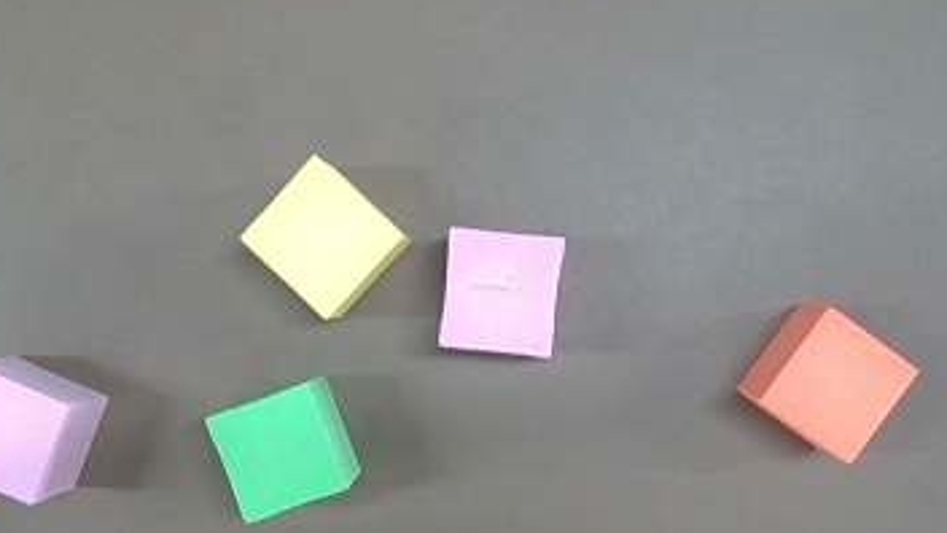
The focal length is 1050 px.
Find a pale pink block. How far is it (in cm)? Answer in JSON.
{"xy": [499, 292], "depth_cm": 54.2}
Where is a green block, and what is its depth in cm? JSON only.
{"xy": [283, 445], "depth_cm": 55.4}
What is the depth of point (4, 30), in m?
0.594
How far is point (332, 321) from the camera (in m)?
0.606
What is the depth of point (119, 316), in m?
0.609
